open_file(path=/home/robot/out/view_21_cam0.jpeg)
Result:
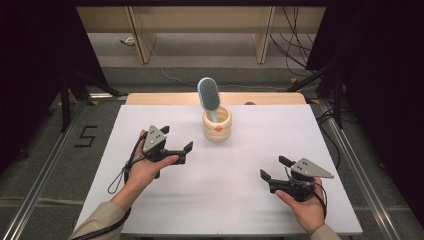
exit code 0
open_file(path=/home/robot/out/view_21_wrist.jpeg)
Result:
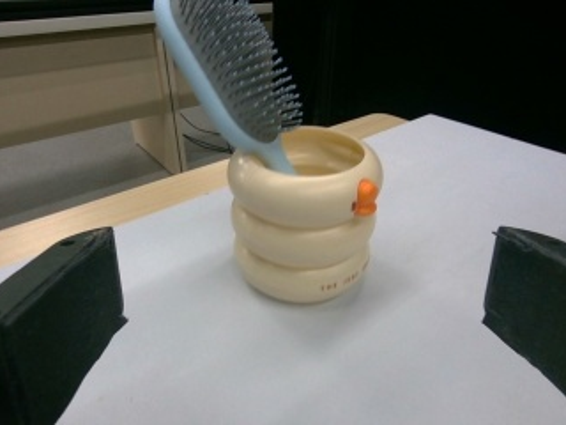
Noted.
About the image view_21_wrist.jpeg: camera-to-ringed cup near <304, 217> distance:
22.7 cm.
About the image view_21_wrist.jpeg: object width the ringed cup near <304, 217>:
9.3 cm.
